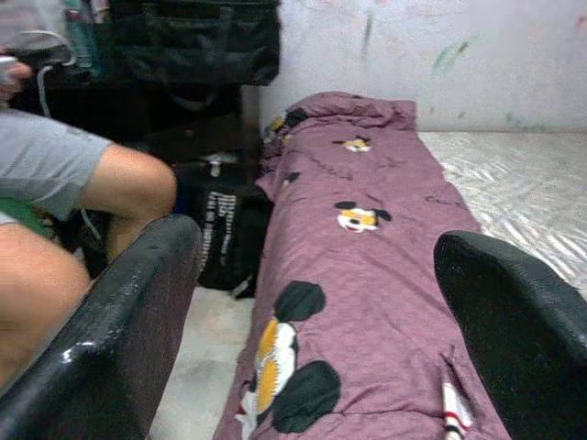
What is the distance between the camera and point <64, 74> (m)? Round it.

1.05m

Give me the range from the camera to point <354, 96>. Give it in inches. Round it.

53in

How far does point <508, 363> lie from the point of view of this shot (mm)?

72mm

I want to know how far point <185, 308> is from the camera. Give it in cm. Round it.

9cm

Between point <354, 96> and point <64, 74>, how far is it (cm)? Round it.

92cm

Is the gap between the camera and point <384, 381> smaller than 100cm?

yes

